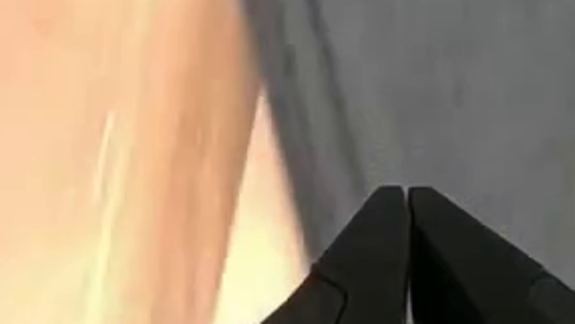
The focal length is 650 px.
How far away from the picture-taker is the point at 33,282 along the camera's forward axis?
6.57 inches

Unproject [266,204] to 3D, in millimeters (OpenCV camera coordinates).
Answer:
(-5, 11, 170)

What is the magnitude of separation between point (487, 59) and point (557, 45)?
2.1 centimetres

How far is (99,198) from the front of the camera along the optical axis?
165mm

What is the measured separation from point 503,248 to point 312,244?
0.316 ft

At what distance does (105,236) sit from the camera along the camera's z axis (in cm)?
16.7

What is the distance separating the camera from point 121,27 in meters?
0.16

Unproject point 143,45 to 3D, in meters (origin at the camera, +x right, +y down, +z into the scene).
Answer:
(-0.034, -0.028, 0.161)

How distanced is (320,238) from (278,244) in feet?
0.04

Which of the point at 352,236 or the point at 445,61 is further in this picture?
the point at 445,61

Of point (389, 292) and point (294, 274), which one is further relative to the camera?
point (294, 274)

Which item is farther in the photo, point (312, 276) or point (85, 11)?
point (85, 11)

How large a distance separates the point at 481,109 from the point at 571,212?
0.04 m

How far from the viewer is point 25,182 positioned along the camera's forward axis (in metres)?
0.16

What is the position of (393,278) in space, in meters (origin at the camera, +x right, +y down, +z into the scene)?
(0.012, 0.013, 0.072)

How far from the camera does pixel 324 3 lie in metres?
0.16

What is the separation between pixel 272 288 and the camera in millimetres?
175

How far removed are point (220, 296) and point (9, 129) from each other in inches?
2.57

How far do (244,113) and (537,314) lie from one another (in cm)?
11.2

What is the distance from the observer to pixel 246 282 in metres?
0.17

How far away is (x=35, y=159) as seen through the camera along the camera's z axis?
0.532ft
